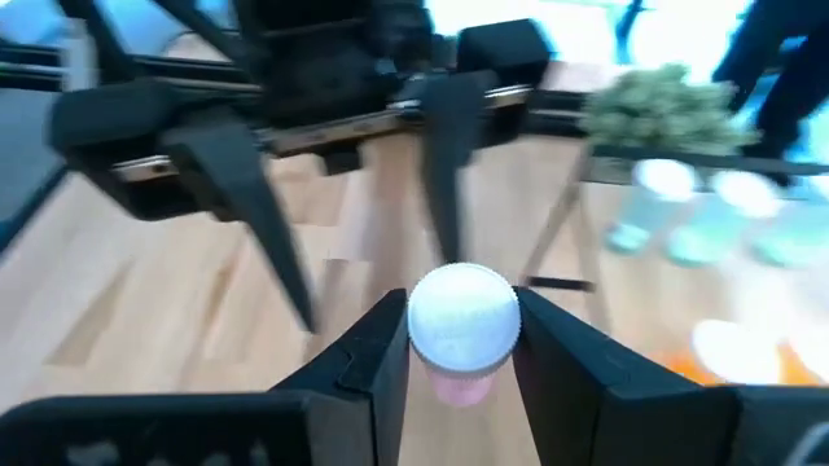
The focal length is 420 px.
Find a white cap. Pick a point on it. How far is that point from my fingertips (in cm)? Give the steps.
Where the fingertips would meet: at (464, 304), depth ≈ 10.9 cm
White cap: at (464, 311), depth ≈ 9.4 cm
Forward = object depth - fingertip depth = 9.4 - 10.9 = -1.5 cm
Right of the fingertips ≈ -0.1 cm
Down from the fingertips ≈ -0.1 cm
Distance = √(forward² + right² + down²) = √((-1.5)² + (-0.1)² + (-0.1)²) = 1.5 cm
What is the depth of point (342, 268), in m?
0.42
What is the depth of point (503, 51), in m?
0.17
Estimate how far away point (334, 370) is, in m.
0.06
